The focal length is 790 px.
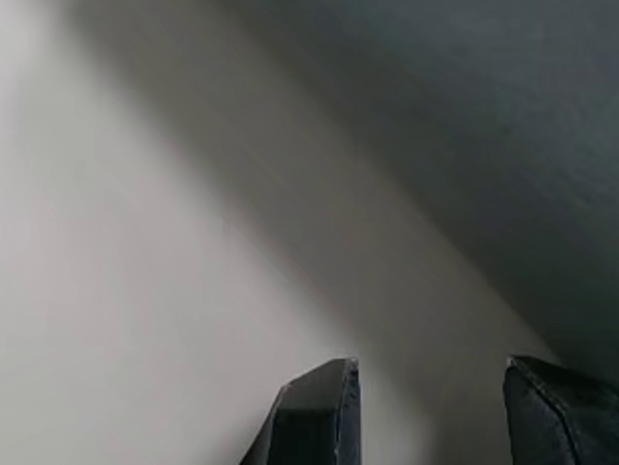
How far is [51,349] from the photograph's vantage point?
101 mm

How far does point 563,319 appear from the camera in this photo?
83 millimetres

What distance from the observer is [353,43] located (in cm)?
8.7

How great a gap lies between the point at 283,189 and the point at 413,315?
2.5 centimetres

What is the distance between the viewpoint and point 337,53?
0.291 feet

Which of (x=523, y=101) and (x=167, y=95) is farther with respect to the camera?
(x=167, y=95)

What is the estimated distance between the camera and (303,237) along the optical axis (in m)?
0.107

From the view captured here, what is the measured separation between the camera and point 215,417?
9.6 centimetres

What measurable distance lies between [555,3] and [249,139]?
0.049 metres

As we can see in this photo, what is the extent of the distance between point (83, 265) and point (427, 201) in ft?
0.152

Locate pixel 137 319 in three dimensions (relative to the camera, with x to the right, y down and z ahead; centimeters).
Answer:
(-2.2, 1.1, 10.2)

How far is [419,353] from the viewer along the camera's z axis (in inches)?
3.96

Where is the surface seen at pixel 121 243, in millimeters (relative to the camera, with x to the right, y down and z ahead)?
(-25, 2, 107)

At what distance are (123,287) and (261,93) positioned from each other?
0.034 m

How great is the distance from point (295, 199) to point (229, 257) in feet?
0.040

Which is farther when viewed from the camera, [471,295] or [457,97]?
[471,295]

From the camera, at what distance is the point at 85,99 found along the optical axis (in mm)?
117

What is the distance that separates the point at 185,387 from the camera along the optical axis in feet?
0.322

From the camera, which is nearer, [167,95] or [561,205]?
[561,205]

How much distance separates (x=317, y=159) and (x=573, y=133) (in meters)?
0.044

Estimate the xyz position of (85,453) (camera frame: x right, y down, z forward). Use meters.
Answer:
(-0.027, 0.027, 0.095)
